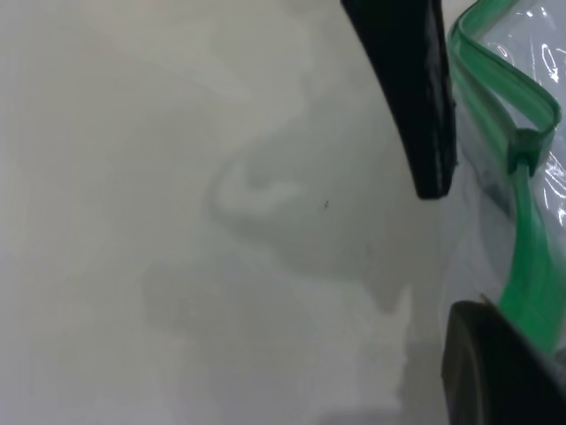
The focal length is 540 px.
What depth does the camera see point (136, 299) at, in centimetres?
23.7 centimetres.
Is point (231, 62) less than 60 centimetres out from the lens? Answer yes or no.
Yes.
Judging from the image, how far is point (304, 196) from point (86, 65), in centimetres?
14.7 centimetres.
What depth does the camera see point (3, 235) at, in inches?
10.2 inches.
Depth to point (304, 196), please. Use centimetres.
25.0 centimetres.
